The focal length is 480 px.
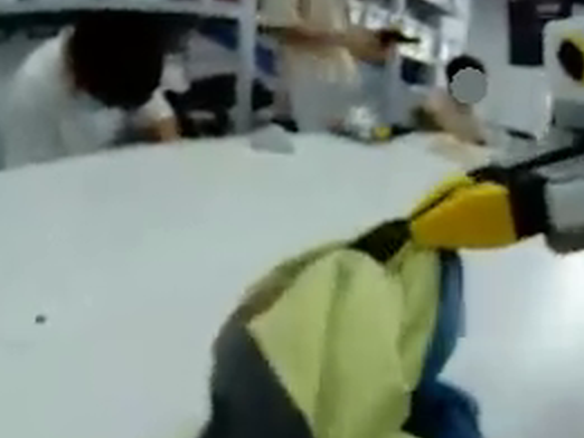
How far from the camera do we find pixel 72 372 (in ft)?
0.84

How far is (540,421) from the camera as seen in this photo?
30.1 centimetres

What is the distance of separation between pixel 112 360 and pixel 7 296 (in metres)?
0.14

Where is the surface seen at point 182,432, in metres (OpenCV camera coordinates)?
(-0.056, 0.109, 0.222)

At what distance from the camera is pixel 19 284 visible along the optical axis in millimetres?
358

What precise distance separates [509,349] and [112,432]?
367 mm

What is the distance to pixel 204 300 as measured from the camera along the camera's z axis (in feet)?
1.28

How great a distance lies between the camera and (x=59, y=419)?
0.21 meters

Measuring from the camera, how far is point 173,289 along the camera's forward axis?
0.40 metres

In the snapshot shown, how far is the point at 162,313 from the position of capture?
13.95 inches

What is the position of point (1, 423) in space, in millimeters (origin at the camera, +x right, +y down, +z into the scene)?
(-150, 99, 195)

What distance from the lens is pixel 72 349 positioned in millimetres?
280

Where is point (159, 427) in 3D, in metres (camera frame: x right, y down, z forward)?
(-0.068, 0.108, 0.224)

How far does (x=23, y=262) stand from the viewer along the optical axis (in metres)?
0.41
